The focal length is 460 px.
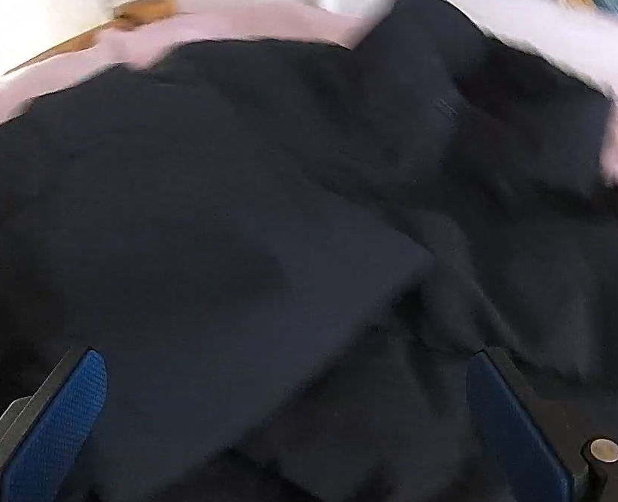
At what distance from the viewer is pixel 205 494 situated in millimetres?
159

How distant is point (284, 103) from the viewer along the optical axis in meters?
0.32

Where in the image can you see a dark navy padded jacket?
[279,254]

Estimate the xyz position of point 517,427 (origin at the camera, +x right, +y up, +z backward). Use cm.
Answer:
(4.2, -3.6, -8.3)

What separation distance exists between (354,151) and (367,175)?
0.02m

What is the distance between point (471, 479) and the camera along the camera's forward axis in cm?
16.9

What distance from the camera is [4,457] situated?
6.4 cm

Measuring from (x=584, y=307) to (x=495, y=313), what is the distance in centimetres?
5.1

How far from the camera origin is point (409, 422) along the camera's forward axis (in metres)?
0.19

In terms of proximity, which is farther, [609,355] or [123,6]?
[123,6]

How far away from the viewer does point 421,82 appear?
0.30 meters

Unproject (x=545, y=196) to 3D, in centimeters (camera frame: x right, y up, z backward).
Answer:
(15.1, 3.2, -26.9)

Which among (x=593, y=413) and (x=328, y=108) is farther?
(x=328, y=108)

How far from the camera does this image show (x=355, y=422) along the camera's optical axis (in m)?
0.19

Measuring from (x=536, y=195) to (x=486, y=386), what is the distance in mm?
210

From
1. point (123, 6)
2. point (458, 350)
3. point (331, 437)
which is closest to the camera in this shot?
point (331, 437)

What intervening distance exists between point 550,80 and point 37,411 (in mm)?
336

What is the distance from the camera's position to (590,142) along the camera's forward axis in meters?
0.26
